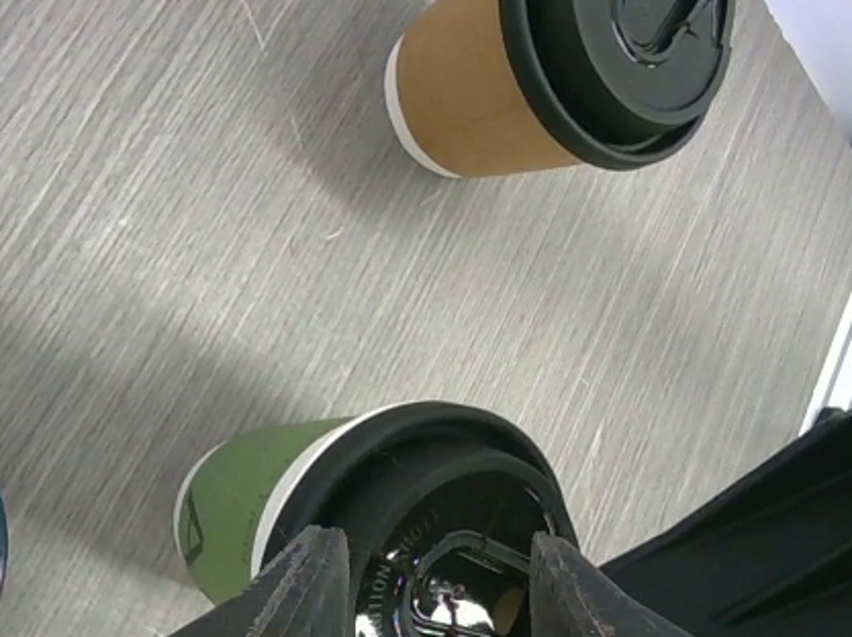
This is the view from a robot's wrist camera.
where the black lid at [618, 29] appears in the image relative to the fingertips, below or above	Above
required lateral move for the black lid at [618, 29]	Right
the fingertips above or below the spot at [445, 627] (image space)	Above
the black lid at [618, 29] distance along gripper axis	15.9 centimetres
